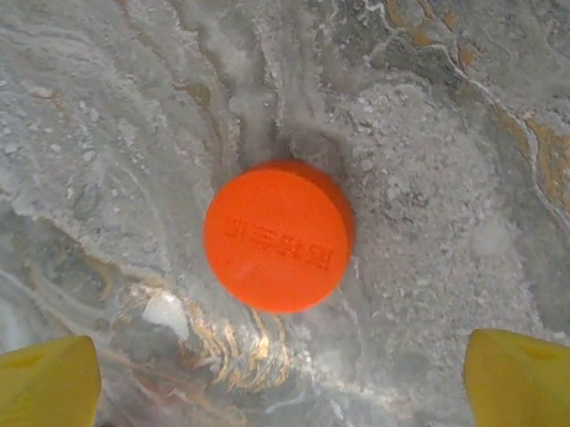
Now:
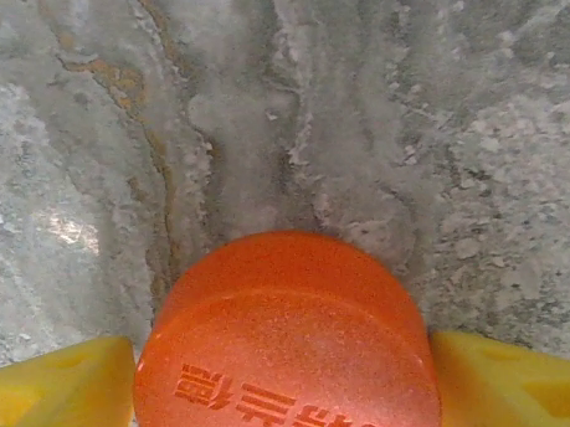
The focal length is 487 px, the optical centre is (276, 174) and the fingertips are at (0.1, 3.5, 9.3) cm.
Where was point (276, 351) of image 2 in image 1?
[269, 206]
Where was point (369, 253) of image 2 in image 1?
[319, 171]
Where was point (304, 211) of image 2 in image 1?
[285, 150]
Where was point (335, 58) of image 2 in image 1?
[292, 75]
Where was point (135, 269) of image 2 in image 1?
[206, 189]
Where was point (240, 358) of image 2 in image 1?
[251, 211]
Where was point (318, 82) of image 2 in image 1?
[285, 86]
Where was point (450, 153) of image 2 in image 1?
[350, 115]
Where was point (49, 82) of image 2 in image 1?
[168, 96]
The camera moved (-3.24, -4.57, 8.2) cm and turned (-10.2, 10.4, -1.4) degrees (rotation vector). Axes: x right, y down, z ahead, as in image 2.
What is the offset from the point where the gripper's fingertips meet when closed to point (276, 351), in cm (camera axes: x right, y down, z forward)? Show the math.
Match in image 1: (269, 206)
Lens distortion: small
Corrected for the turn = (269, 206) rotated by (10.2, -10.4, 1.4) degrees = (179, 117)
Disparity in y = 117 − 351 = -234 px
Pixels from centre = 117 − 174 = -57 px
Depth = (focal length × move down − pixels from centre × move ahead) ÷ disparity = (487 × (-4.57) − (-57) × 8.2) ÷ (-234) = (-2225.59 − (-467.4)) ÷ (-234) = -1758.19 ÷ (-234) = 7.5 cm
Right of the camera = (x − centre x) × depth ÷ focal length = (276 − 276) × 7.5 ÷ 487 = 0.0 cm
Down from the camera = (y − centre y) × depth ÷ focal length = (351 − 174) × 7.5 ÷ 487 = 2.7 cm
Offset = (right, down, depth) − fingertips = (0.0, 2.7, 7.5) − (0.1, 3.5, 9.3) = (-0.1, -0.8, -1.8) cm
Between the fingers? maybe
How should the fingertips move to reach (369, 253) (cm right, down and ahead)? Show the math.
Match in image 1: (319, 171)
Lens distortion: small
Corrected for the turn = (319, 171) rotated by (10.2, -10.4, 1.4) degrees = (231, 83)
Disparity in y = 83 − 253 = -170 px
Pixels from centre = 83 − 174 = -91 px
Depth = (focal length × move down − pixels from centre × move ahead) ÷ disparity = (487 × (-4.57) − (-91) × 8.2) ÷ (-170) = (-2225.59 − (-746.2)) ÷ (-170) = -1479.39 ÷ (-170) = 8.7 cm
Right of the camera = (x − centre x) × depth ÷ focal length = (369 − 276) × 8.7 ÷ 487 = 1.7 cm
Down from the camera = (y − centre y) × depth ÷ focal length = (253 − 174) × 8.7 ÷ 487 = 1.4 cm
Offset = (right, down, depth) − fingertips = (1.7, 1.4, 8.7) − (0.1, 3.5, 9.3) = (1.6, -2.1, -0.6) cm
Between the fingers? no
